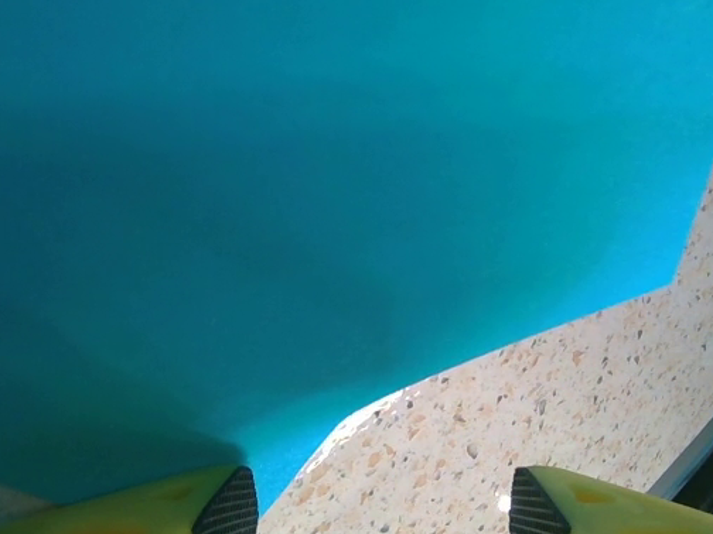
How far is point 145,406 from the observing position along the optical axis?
76 mm

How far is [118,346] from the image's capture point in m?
0.07

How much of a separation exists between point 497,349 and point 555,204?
35 millimetres

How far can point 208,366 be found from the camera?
80mm

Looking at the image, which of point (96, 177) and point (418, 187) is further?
point (418, 187)

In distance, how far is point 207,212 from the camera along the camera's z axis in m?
0.07

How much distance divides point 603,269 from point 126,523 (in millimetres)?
122

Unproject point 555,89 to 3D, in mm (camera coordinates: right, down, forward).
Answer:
(39, -34, 107)

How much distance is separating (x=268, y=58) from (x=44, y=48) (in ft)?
0.08

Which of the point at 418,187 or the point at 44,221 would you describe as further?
the point at 418,187

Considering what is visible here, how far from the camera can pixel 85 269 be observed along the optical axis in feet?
0.22

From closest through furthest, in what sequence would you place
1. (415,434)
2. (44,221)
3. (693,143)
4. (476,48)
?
1. (44,221)
2. (476,48)
3. (415,434)
4. (693,143)

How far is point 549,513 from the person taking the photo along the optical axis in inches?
2.79

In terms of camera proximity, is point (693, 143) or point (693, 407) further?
point (693, 407)

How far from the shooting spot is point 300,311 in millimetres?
87

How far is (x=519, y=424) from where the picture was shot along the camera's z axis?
14.1cm

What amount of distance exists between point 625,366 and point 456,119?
116 mm

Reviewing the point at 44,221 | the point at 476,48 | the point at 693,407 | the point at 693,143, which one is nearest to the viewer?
the point at 44,221

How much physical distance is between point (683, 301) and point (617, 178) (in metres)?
0.07

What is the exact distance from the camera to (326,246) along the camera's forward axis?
0.09 m

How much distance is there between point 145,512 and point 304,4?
0.07 meters

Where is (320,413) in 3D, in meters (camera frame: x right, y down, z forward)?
(-0.006, 0.026, 0.097)

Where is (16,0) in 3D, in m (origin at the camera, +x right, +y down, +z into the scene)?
(-0.033, -0.026, 0.055)
